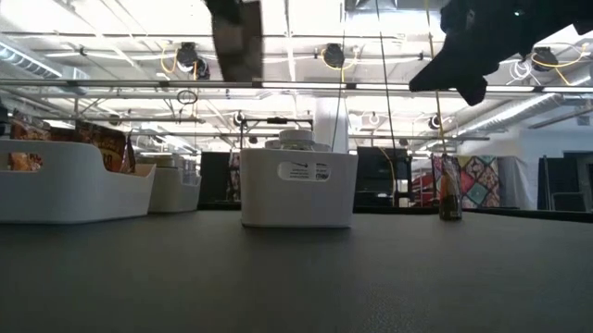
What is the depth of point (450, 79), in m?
0.39
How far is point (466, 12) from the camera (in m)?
0.39
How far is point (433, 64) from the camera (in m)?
0.39
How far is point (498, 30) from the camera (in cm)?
31.7
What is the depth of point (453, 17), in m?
0.41
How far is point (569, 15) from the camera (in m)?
0.34
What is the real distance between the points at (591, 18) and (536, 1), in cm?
6.6
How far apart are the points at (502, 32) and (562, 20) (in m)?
0.07
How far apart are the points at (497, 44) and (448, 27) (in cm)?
9.3
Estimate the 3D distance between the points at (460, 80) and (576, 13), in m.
0.13
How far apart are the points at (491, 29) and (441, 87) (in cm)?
9.9
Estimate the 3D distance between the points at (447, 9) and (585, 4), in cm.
14.0
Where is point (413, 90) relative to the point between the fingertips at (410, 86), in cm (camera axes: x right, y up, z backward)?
0.3, -0.6, 0.2
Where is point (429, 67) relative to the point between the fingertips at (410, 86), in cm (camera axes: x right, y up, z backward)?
1.8, 2.0, 1.6
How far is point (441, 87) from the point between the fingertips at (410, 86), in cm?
3.9
